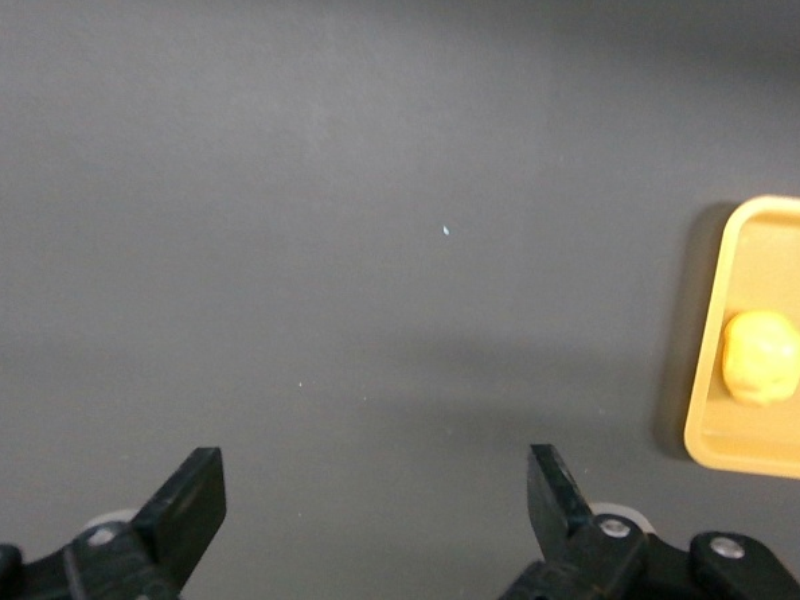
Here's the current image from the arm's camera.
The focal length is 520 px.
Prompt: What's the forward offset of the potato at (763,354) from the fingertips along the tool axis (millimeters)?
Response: 302

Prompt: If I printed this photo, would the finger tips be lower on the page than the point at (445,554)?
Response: no

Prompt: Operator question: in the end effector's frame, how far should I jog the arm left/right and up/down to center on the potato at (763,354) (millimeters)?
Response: right 328 / down 29

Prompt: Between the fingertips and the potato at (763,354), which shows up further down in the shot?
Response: the fingertips

